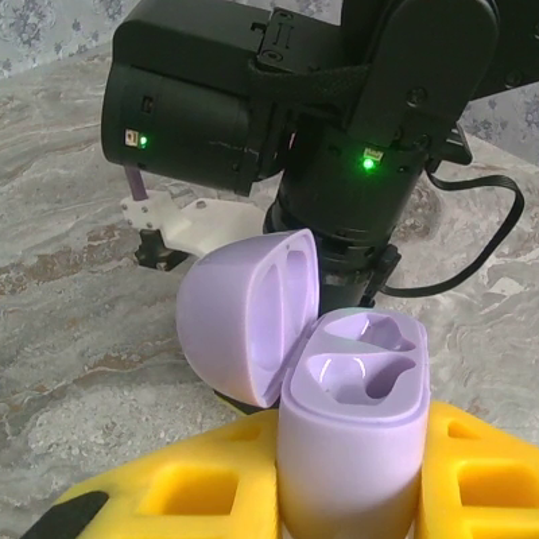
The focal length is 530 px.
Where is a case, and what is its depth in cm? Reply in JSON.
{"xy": [353, 414], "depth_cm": 6.2}
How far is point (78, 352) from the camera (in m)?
0.33
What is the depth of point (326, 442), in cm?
6.1
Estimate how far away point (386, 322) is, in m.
0.08
